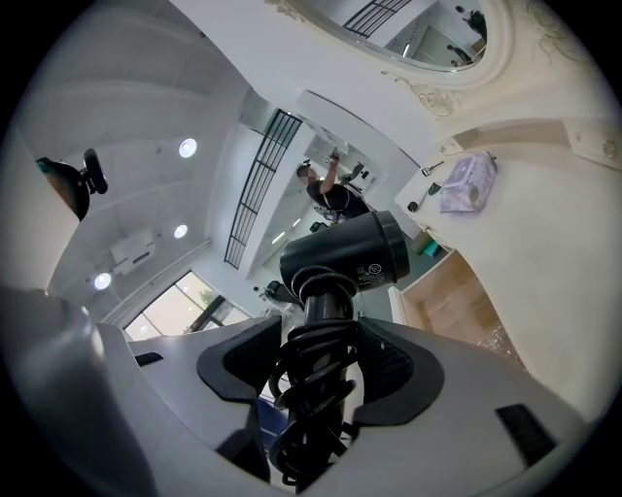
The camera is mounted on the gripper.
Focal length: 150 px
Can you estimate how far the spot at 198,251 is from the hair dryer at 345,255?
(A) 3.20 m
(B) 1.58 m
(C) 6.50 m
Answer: C
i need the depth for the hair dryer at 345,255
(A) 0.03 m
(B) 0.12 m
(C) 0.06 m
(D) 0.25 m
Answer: B
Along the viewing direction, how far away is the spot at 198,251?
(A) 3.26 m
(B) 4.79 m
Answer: B
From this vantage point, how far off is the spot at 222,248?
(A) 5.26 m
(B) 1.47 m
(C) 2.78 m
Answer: A
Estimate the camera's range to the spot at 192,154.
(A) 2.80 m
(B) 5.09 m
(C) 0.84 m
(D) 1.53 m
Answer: A
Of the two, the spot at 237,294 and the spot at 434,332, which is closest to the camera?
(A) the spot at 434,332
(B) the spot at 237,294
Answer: A
